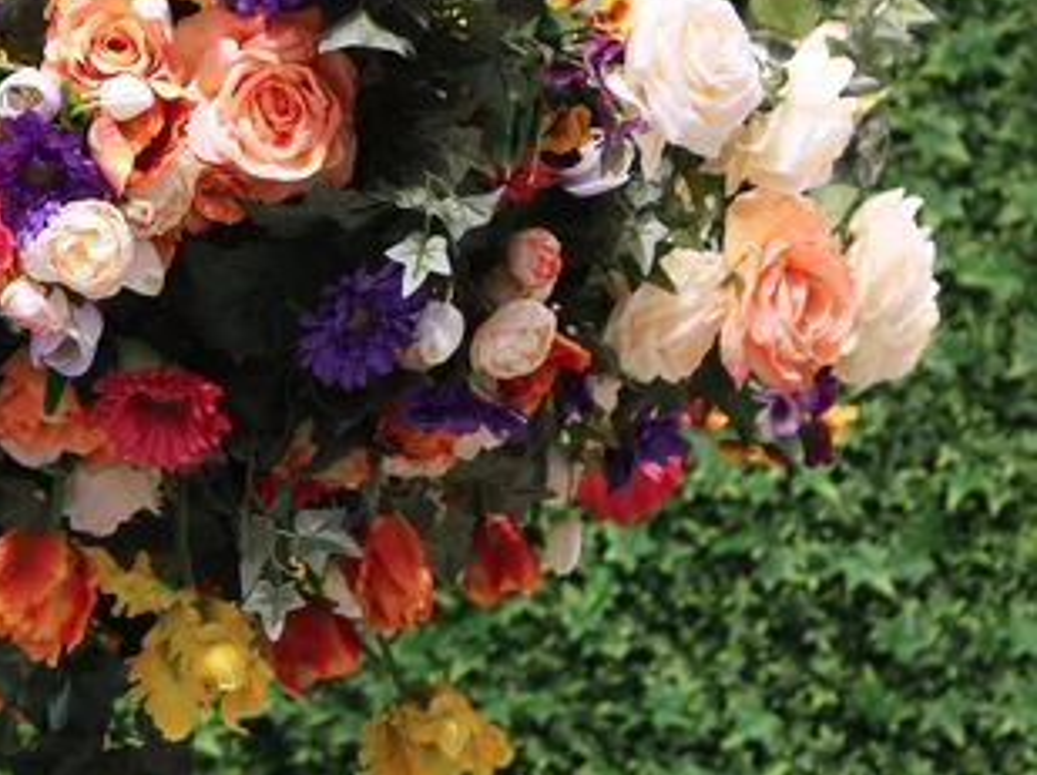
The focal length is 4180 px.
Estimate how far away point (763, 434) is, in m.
2.721
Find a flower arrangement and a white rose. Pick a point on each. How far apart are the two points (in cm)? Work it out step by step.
Flower arrangement: pixel (25, 196), depth ≈ 231.3 cm
White rose: pixel (891, 290), depth ≈ 254.8 cm
Offset across the image ≈ 53.2 cm
Depth offset = 254.8 - 231.3 = 23.5 cm
Total distance = √(offset across the image² + depth offset²) = √(53.2² + 23.5²) = 58.2 cm
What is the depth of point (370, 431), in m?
2.479
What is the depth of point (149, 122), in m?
2.306
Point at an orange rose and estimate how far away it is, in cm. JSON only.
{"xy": [783, 293], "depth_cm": 243.0}
